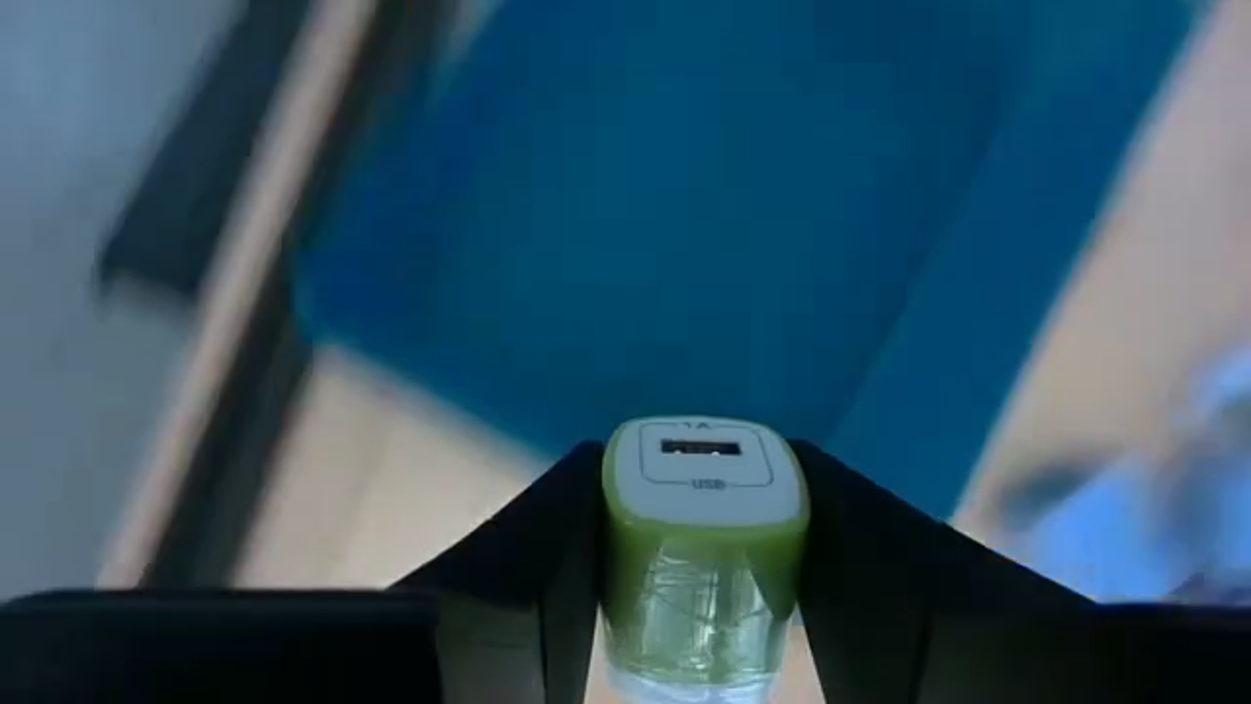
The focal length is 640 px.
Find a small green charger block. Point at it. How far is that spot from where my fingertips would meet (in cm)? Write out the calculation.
Where the fingertips would meet: at (689, 469), depth ~ 11.0 cm
Small green charger block: at (706, 491), depth ~ 8.3 cm
Forward = object depth - fingertip depth = 8.3 - 11.0 = -2.7 cm
Right of the fingertips ~ 0.0 cm
Down from the fingertips ~ -0.2 cm
Total distance = sqrt(forward**2 + right**2 + down**2) = sqrt((-2.7)**2 + 0.0**2 + (-0.2)**2) = 2.7 cm
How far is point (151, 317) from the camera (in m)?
0.205
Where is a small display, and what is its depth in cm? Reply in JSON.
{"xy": [671, 446], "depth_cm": 9.2}
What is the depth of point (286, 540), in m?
0.209
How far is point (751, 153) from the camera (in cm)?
25.0
